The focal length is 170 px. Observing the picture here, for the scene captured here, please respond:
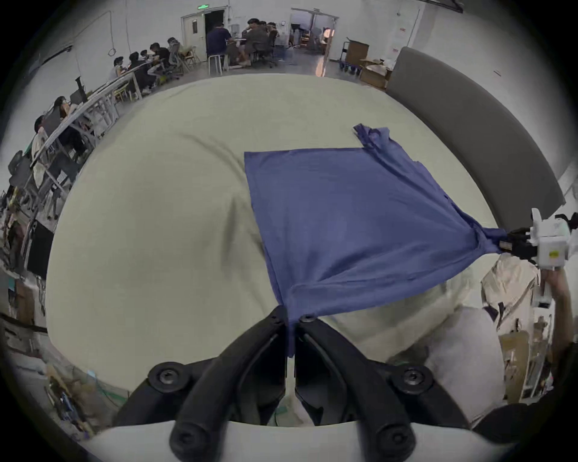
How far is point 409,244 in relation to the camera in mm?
308

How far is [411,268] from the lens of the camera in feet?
0.95

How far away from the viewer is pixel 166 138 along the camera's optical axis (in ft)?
1.36

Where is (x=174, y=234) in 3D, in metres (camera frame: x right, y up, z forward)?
(-0.221, -0.006, 0.283)

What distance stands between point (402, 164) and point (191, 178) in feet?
1.90

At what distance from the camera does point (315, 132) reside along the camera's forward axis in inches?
18.57

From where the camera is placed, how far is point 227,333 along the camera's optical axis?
223mm

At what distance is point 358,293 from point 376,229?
13.9cm

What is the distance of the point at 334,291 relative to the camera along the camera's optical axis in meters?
0.25

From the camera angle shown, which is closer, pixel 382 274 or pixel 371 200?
pixel 382 274

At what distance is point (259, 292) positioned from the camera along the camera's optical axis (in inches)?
10.06

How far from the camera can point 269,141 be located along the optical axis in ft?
1.39

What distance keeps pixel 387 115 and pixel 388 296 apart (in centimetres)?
90.5

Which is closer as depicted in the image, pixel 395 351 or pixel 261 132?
pixel 395 351

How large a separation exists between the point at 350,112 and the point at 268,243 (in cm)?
68.2

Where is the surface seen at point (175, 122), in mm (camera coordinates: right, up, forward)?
(-424, 406, 462)

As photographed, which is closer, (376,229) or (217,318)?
(217,318)

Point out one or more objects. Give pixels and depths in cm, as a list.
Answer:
- shirt (343, 218): 31.9 cm
